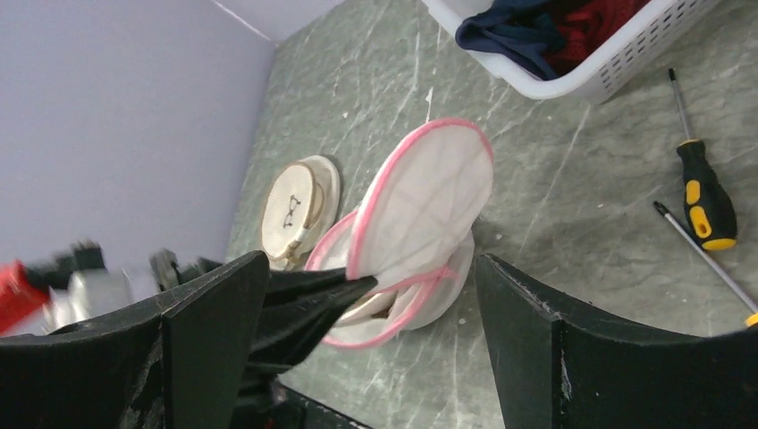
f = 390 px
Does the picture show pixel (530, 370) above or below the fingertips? below
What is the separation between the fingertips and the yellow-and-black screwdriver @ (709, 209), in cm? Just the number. 25.7
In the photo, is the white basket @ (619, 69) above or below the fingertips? above
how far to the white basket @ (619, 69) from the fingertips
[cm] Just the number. 28.5
